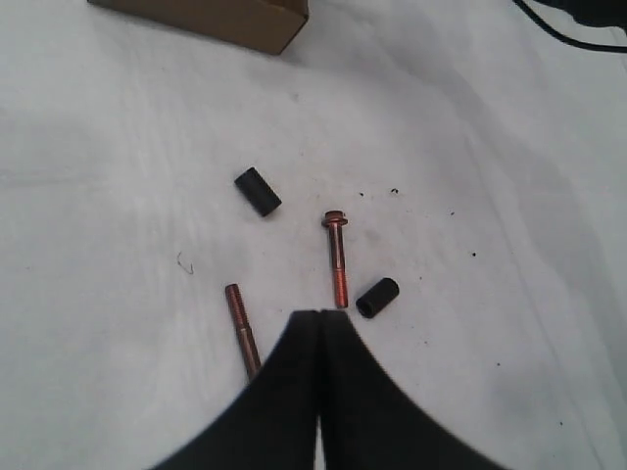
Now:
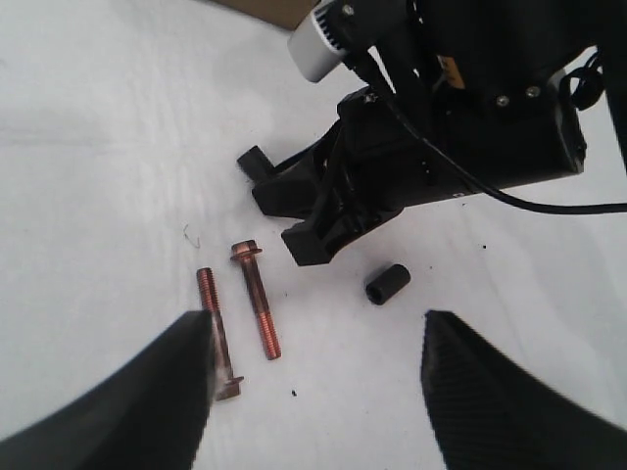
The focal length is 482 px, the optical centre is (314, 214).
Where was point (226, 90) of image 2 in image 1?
[215, 119]
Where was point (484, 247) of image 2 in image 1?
[474, 255]
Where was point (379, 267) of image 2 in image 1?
[369, 282]
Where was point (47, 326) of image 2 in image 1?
[51, 358]
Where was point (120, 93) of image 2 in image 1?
[113, 130]
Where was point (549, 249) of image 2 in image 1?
[540, 252]
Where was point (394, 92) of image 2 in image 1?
moved
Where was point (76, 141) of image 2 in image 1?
[73, 180]
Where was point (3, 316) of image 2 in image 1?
[10, 351]
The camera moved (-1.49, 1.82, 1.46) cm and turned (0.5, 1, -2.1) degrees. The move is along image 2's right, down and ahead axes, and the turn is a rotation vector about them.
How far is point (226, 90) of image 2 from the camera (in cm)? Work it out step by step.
Match in image 1: (215, 119)
Lens distortion: small
With the camera's turn undone = (215, 119) rotated by (-0.5, -1, 2.1) degrees = (210, 119)
Parallax in y = 119 − 90 = 29 px
Pixels from centre = 119 − 214 = -95 px
Depth = (focal length × move down − pixels from centre × move ahead) ÷ parallax = (482 × 1.82 − (-95) × 1.46) ÷ 29 = (877.24 − (-138.7)) ÷ 29 = 1015.94 ÷ 29 = 35.0 cm
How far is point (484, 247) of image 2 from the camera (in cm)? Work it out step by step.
Match in image 1: (474, 255)
Lens distortion: small
With the camera's turn undone = (474, 255) rotated by (-0.5, -1, 2.1) degrees = (463, 265)
Parallax in x = 463 − 484 = -21 px
Pixels from centre = 463 − 314 = 149 px
Depth = (focal length × move right − pixels from centre × move ahead) ÷ parallax = (482 × (-1.49) − 149 × 1.46) ÷ (-21) = (-718.18 − 217.54) ÷ (-21) = -935.72 ÷ (-21) = 44.6 cm
